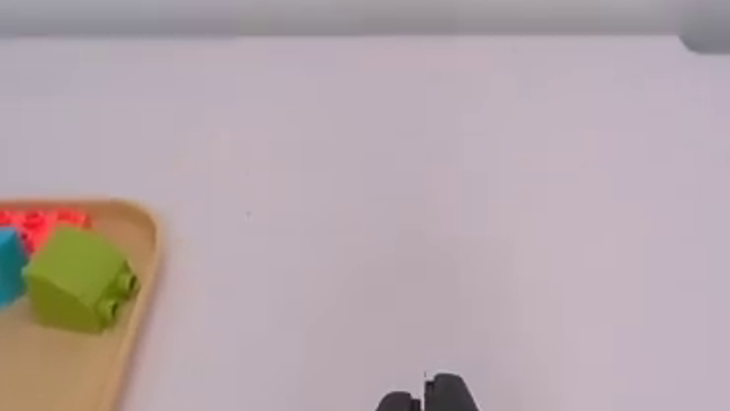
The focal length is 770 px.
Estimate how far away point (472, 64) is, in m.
0.52
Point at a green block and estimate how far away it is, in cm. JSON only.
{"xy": [81, 277], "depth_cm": 32.2}
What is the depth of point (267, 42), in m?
0.55
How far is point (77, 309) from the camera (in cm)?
32.0
